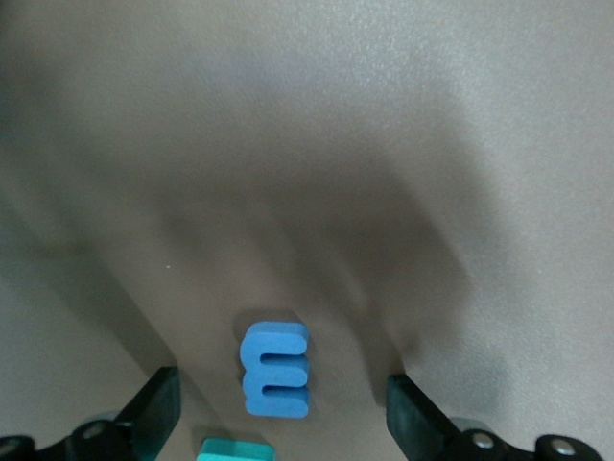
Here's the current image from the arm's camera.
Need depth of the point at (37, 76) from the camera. The depth is 118 mm.
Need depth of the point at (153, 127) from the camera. The depth is 119 mm.
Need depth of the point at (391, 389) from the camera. The depth is 137 mm.
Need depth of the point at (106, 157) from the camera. The depth is 124 mm.
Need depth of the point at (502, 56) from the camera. The depth is 103 mm.
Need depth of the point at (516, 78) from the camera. The depth is 104 mm.
